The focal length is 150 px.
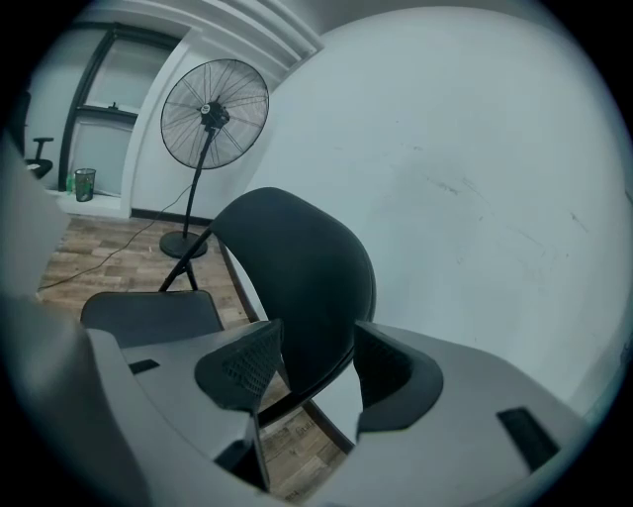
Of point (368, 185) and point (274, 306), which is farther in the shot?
point (368, 185)

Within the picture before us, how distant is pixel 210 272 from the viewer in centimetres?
99.3

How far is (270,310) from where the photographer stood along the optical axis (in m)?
0.176

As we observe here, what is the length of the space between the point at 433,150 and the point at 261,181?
0.902m

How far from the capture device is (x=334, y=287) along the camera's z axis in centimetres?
15.2

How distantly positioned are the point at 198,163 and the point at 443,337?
1536mm

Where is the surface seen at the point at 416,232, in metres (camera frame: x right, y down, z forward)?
(0.255, -0.050, 0.337)

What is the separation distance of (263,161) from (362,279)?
1063 millimetres

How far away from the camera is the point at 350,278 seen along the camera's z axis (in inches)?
5.88

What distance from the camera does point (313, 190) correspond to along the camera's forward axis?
1.889 ft

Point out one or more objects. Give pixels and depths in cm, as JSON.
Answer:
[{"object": "curved backrest", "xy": [297, 271], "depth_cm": 17.4}]

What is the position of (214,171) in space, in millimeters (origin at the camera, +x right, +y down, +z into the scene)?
(-1006, -786, 1200)

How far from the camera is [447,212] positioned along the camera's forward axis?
288mm

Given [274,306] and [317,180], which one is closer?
[274,306]

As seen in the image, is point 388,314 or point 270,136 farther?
point 270,136

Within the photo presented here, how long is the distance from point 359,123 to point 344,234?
56.0cm

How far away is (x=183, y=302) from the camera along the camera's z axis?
0.366 m

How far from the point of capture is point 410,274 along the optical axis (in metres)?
0.340
